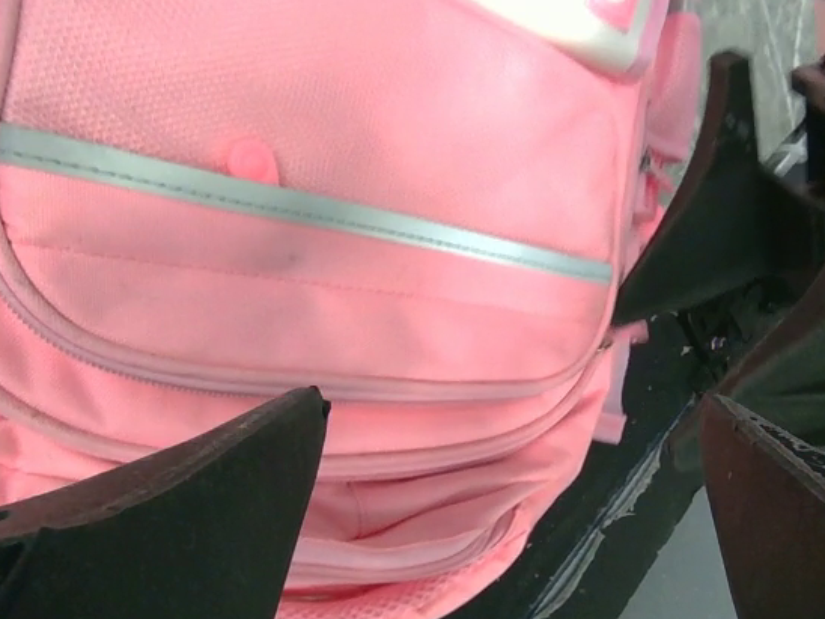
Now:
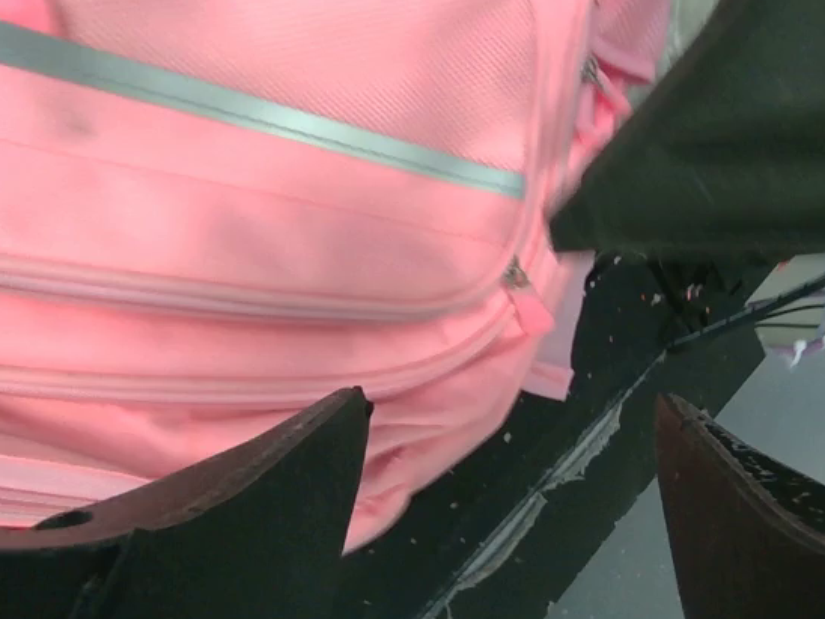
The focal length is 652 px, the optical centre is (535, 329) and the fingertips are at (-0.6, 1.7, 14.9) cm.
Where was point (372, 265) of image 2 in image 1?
[503, 351]
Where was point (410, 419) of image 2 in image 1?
[526, 476]
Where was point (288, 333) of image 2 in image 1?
[436, 414]
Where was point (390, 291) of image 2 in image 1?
[517, 372]
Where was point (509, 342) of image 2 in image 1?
[587, 399]
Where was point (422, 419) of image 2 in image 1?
[534, 475]
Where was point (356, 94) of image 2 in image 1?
[489, 208]
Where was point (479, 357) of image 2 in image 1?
[568, 415]
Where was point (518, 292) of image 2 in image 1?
[595, 359]
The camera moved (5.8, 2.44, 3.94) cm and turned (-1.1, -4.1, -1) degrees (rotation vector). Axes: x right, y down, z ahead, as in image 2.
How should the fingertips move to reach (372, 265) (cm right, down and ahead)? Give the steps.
Same point in image 1: (503, 351)
Lens distortion: small
Corrected for the turn = (503, 351) rotated by (1.1, 4.1, 1) degrees = (549, 338)
Disparity in x = 549 - 372 = 177 px
Pixels from centre = 549 - 535 = 14 px
Depth = (focal length * move right - pixels from centre * move ahead) / disparity = (652 * 5.8 - 14 * 3.94) / 177 = (3781.6 - 55.16) / 177 = 3726.44 / 177 = 21.1 cm
Right of the camera = (x - centre x) * depth / focal length = (372 - 535) * 21.1 / 652 = -5.3 cm
Down from the camera = (y - centre y) * depth / focal length = (265 - 329) * 21.1 / 652 = -2.1 cm
Offset = (right, down, depth) - fingertips = (-5.3, -2.1, 21.1) - (-0.6, 1.7, 14.9) = (-4.7, -3.8, 6.2) cm
Between the fingers? no
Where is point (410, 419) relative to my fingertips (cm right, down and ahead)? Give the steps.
Same point in image 1: (526, 476)
Lens distortion: small
Corrected for the turn = (526, 476) rotated by (1.1, 4.1, 1) degrees = (570, 463)
Disparity in x = 570 - 410 = 160 px
Pixels from centre = 570 - 535 = 35 px
Depth = (focal length * move right - pixels from centre * move ahead) / disparity = (652 * 5.8 - 35 * 3.94) / 160 = (3781.6 - 137.9) / 160 = 3643.7 / 160 = 22.8 cm
Right of the camera = (x - centre x) * depth / focal length = (410 - 535) * 22.8 / 652 = -4.4 cm
Down from the camera = (y - centre y) * depth / focal length = (419 - 329) * 22.8 / 652 = 3.1 cm
Offset = (right, down, depth) - fingertips = (-4.4, 3.1, 22.8) - (-0.6, 1.7, 14.9) = (-3.8, 1.4, 7.9) cm
Between the fingers? no
